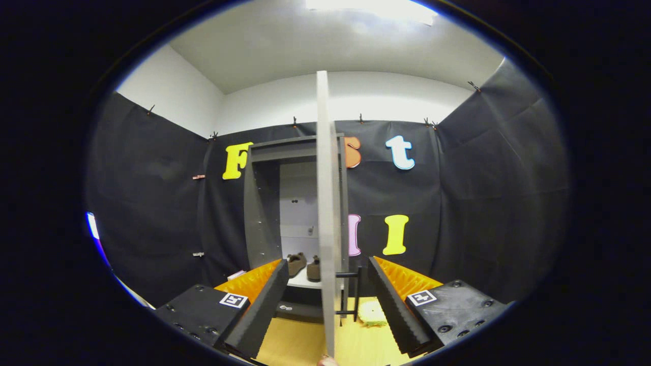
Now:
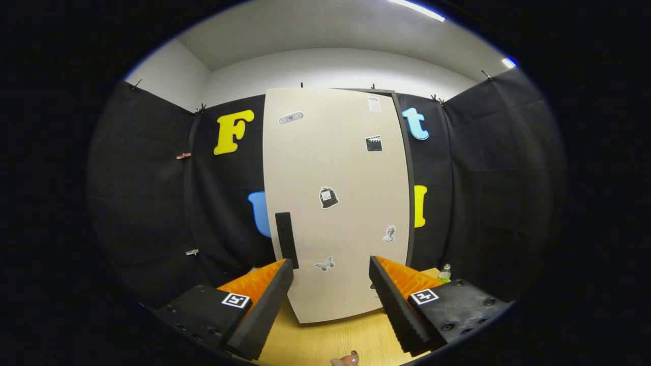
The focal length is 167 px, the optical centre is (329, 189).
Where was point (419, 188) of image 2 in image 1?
[398, 218]
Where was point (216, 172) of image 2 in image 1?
[224, 192]
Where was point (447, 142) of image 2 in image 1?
[437, 169]
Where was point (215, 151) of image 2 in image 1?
[224, 176]
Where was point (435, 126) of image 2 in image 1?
[424, 153]
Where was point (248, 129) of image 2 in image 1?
[250, 160]
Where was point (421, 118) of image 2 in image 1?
[407, 146]
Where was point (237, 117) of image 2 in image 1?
[241, 148]
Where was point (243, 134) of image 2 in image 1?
[245, 164]
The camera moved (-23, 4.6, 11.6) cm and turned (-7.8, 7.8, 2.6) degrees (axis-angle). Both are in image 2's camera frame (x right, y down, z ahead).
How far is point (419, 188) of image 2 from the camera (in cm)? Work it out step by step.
Match in image 1: (398, 218)
Lens distortion: too large to triangulate
Estimated depth ≈ 90.6 cm
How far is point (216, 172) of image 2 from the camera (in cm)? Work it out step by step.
Match in image 1: (224, 192)
Lens distortion: too large to triangulate
Estimated depth ≈ 75.3 cm
